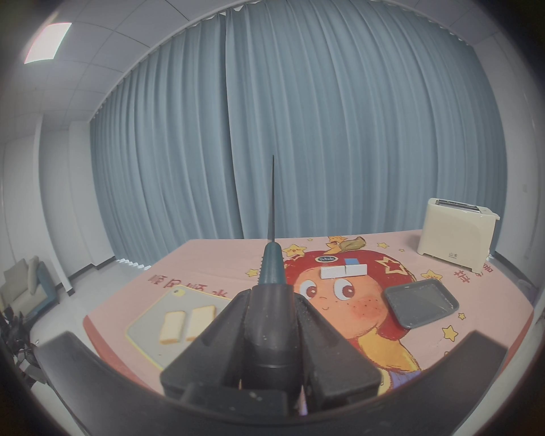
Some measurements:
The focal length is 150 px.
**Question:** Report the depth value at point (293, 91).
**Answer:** 81.2 cm

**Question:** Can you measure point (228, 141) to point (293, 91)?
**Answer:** 59.2 cm

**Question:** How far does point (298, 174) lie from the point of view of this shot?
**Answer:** 98.4 cm

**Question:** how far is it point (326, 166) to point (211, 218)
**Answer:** 99.3 cm

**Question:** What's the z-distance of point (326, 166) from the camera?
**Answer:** 92.9 cm

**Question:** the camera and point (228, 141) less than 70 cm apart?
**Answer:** nope

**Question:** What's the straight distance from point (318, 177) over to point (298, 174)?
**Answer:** 13.8 cm

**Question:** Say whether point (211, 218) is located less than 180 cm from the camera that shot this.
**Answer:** yep

